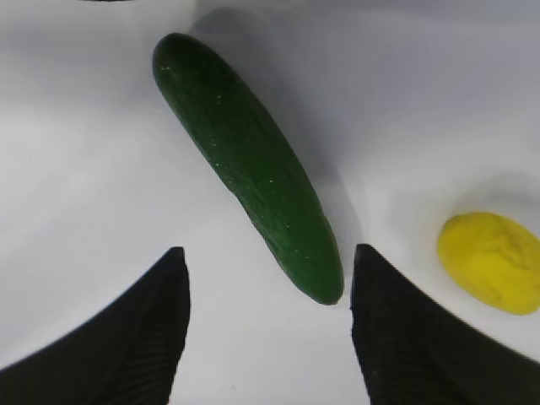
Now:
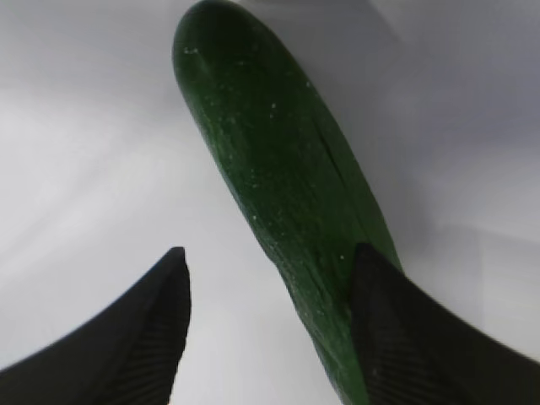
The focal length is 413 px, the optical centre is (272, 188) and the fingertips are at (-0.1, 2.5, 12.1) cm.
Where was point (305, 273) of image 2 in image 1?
[250, 193]
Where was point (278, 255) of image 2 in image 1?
[233, 186]
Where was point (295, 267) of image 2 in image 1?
[244, 190]
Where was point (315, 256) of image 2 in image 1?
[255, 182]
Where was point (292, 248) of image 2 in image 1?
[241, 179]
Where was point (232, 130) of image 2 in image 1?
[197, 113]
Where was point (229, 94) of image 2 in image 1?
[192, 92]
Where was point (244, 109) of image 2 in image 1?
[201, 100]
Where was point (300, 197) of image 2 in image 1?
[243, 148]
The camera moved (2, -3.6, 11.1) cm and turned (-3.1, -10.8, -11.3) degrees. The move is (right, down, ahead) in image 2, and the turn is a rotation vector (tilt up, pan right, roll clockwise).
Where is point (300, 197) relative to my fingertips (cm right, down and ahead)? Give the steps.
Same point in image 1: (243, 148)
Lens distortion: small
With the camera's turn undone = (243, 148) rotated by (3.1, 10.8, 11.3) degrees = (331, 128)
Shift in y = 128 - 197 = -69 px
Pixels from centre = 128 - 188 = -60 px
Depth = (focal length * move down - pixels from centre * move ahead) / shift = (413 * (-3.6) - (-60) * 11.1) / (-69) = (-1486.8 - (-666)) / (-69) = -820.8 / (-69) = 11.9 cm
Right of the camera = (x - centre x) * depth / focal length = (300 - 272) * 11.9 / 413 = 0.8 cm
Down from the camera = (y - centre y) * depth / focal length = (197 - 188) * 11.9 / 413 = 0.3 cm
Offset = (right, down, depth) - fingertips = (0.8, 0.3, 11.9) - (-0.1, 2.5, 12.1) = (0.9, -2.2, -0.2) cm
Is that point where the fingertips would close? no
